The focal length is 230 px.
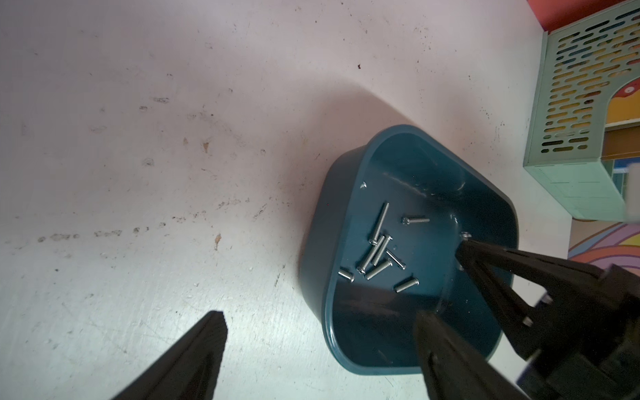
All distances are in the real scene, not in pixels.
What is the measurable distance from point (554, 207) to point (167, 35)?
0.713 meters

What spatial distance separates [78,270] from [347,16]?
0.884 ft

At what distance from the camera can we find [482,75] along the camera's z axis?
33.3cm

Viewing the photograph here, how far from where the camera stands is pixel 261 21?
17.2 cm

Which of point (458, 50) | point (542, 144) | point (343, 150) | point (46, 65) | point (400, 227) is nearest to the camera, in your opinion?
point (46, 65)

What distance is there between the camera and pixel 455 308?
11.37 inches

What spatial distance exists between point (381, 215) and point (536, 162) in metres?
0.361

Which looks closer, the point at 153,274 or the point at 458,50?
the point at 153,274

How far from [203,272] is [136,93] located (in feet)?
0.378

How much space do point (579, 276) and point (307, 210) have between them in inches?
7.74

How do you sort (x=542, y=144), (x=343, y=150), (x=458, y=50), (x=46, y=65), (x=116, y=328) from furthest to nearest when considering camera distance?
(x=542, y=144), (x=458, y=50), (x=343, y=150), (x=116, y=328), (x=46, y=65)

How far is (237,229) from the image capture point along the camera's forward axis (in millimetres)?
171

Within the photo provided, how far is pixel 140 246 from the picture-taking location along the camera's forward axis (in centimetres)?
14.2

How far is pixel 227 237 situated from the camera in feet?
0.549

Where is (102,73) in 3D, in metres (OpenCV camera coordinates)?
(-0.125, -0.069, 0.129)

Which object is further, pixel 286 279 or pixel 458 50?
pixel 458 50

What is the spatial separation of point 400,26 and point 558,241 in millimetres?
594

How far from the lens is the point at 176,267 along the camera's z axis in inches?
6.01

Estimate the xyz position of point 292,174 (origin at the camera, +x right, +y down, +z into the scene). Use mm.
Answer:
(-23, -20, 191)

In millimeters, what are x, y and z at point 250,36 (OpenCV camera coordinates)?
(-52, -115, 169)

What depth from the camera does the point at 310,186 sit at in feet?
0.655

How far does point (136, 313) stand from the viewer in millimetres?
143

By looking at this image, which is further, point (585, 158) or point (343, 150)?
point (585, 158)
